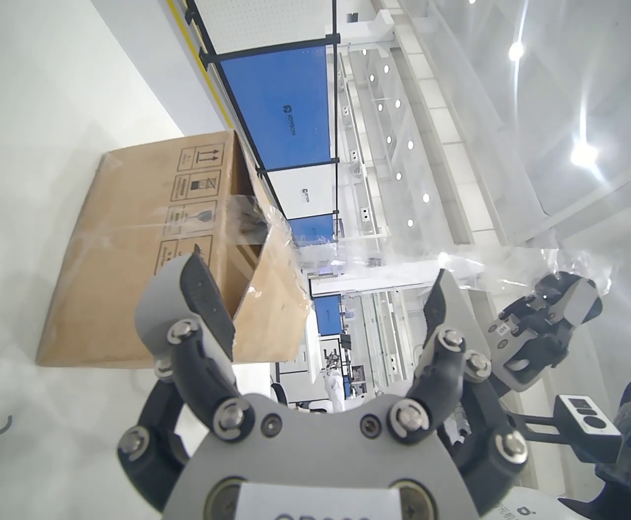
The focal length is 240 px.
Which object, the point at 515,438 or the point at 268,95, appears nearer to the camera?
the point at 515,438

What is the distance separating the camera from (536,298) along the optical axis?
0.22 metres

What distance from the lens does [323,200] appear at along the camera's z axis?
4063mm

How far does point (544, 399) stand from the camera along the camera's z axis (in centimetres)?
414.1

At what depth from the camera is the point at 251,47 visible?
1.83m

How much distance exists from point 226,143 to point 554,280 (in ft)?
1.18

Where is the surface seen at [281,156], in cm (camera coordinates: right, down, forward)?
(-51.8, -133.6, 303.6)

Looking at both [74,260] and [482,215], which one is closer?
[74,260]

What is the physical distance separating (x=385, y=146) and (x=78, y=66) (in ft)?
25.75

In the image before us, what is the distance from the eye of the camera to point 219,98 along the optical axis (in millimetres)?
2142

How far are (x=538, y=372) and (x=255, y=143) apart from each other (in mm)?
3146

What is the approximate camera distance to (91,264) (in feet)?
0.66

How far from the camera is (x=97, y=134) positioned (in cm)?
25.6

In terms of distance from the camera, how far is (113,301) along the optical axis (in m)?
0.19

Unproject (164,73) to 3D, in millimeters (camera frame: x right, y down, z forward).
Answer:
(-985, -1168, 1387)

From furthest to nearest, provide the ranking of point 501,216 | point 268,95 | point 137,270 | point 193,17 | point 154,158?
point 501,216
point 268,95
point 193,17
point 154,158
point 137,270

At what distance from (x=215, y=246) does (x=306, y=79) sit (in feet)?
8.37

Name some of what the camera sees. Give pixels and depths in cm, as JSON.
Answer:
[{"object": "cardboard box", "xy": [134, 245], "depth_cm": 20.7}]
